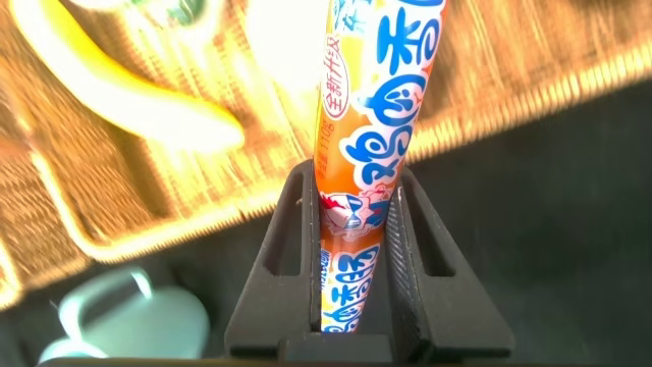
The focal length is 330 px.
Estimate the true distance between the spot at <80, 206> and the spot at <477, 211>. 27.5 cm
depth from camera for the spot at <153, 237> 21.4 cm
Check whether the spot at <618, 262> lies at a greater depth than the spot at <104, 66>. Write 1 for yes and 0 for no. 0
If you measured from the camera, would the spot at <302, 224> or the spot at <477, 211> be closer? the spot at <302, 224>
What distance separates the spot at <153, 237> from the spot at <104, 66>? 13.1 cm
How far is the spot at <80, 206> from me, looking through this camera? 23.2 cm
